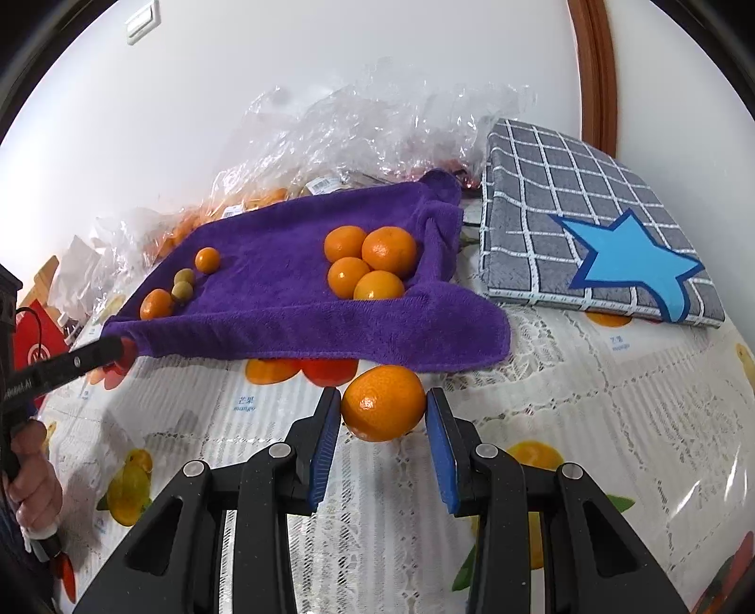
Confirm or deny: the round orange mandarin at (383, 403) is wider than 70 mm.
no
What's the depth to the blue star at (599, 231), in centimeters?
approximately 20.3 cm
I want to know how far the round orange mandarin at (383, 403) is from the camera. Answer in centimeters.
approximately 10.8 cm
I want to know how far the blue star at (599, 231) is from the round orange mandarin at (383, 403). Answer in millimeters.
approximately 247 mm
